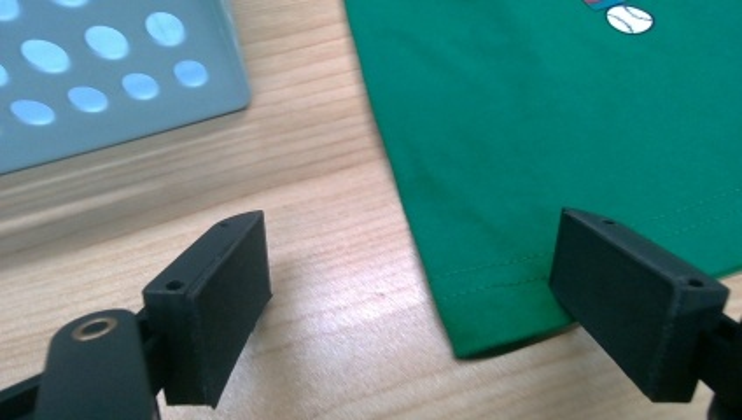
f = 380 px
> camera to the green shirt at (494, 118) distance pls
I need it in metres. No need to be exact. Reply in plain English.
In camera coordinates, the green shirt at (494, 118) has a depth of 0.13 meters.
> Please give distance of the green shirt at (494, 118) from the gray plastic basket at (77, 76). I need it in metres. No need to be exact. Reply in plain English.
The green shirt at (494, 118) and the gray plastic basket at (77, 76) sit about 0.13 meters from each other.
